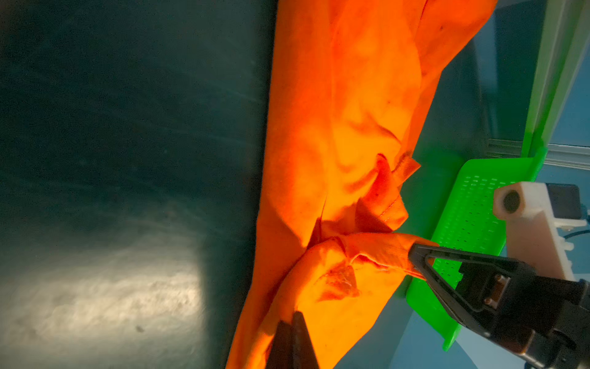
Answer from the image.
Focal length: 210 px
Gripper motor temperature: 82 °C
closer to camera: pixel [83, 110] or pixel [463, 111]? Pixel [83, 110] is in front.
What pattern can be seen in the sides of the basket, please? Rows of small holes
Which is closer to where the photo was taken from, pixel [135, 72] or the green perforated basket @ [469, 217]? That would be pixel [135, 72].
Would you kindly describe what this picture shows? A robot gripper is holding a piece of crumpled cloth on a dark surface, with a basket and another piece of equipment off to the side.
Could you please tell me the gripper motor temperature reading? The gripper motor temperature is 82 °C.
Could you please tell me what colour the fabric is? The fabric is bright orange.
